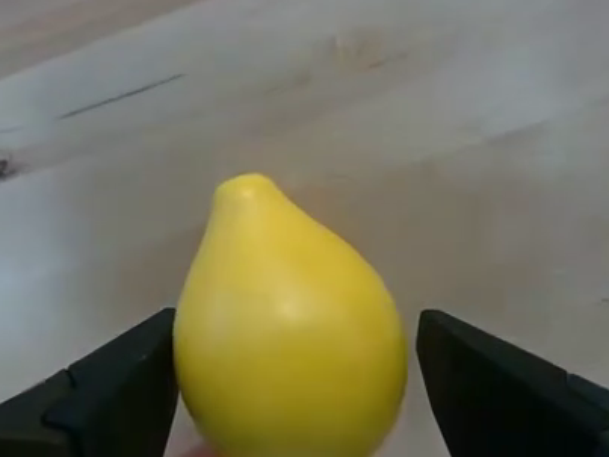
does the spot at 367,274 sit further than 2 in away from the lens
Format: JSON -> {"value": true}
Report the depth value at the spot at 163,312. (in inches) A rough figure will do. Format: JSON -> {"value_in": 4}
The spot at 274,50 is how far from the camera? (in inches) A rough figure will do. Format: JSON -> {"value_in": 4}
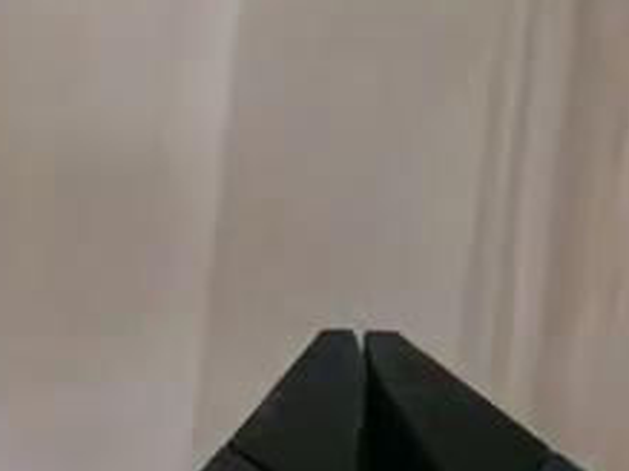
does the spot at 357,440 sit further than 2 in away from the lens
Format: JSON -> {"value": true}
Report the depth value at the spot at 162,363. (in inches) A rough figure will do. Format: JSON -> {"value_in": 6}
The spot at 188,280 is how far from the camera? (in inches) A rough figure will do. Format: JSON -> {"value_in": 6}
